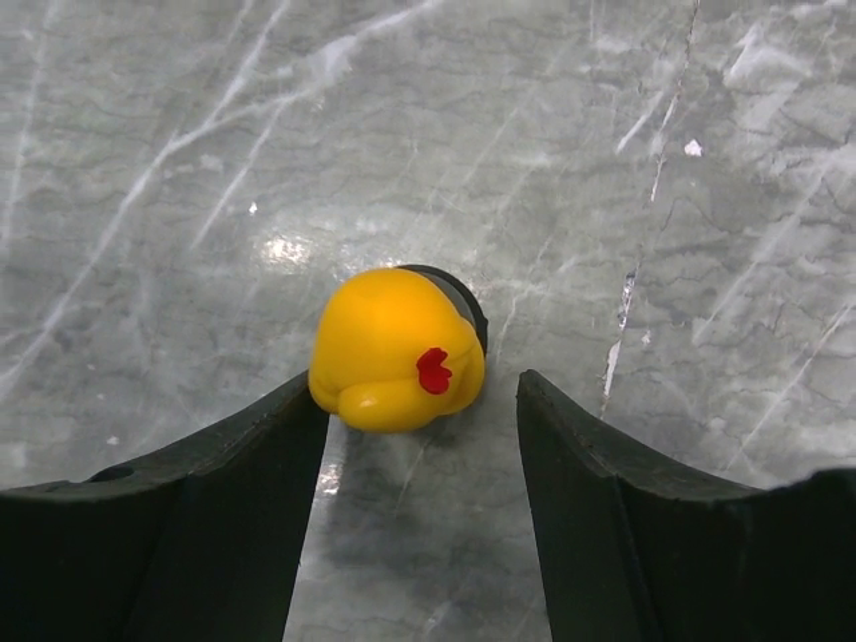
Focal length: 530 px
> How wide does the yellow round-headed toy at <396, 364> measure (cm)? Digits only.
3.9
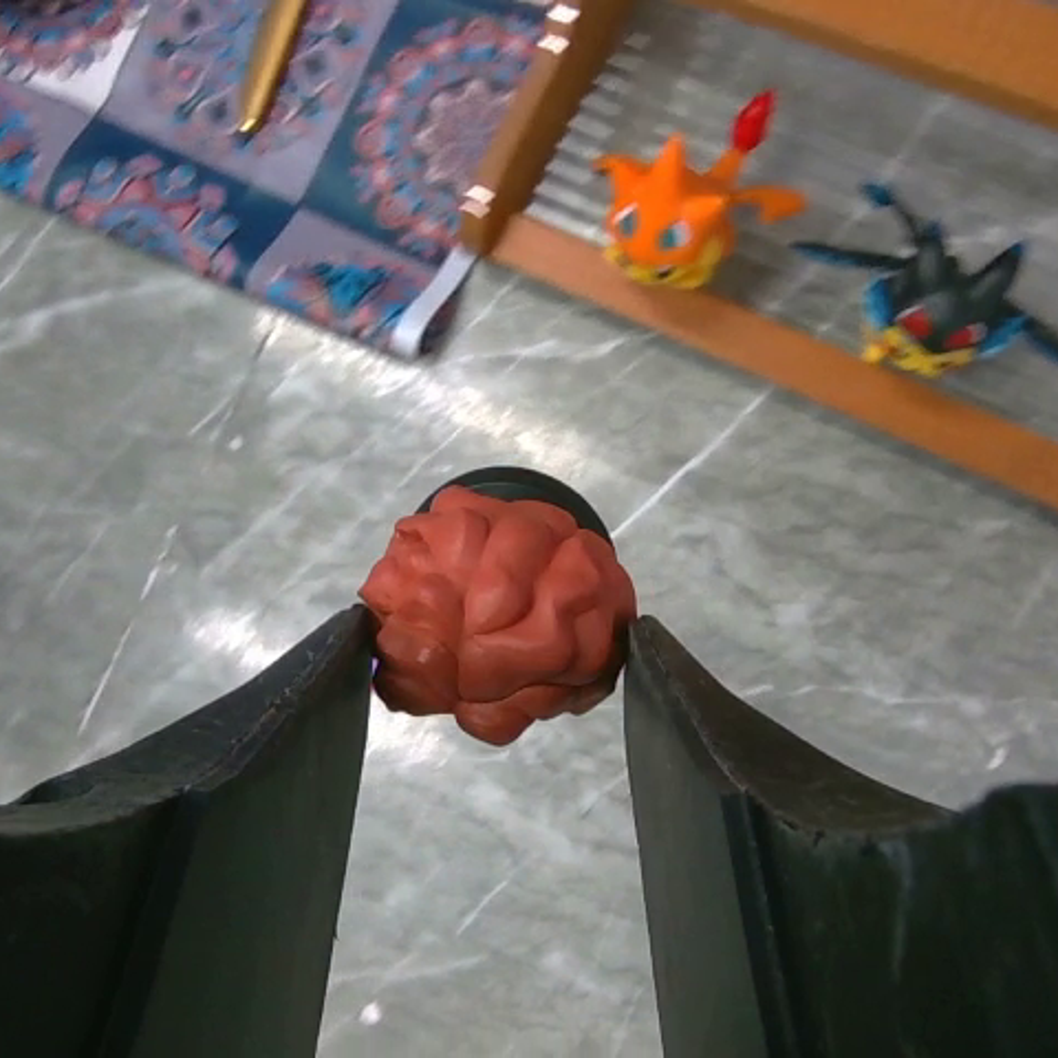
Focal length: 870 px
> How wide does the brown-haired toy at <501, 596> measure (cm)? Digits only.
4.0
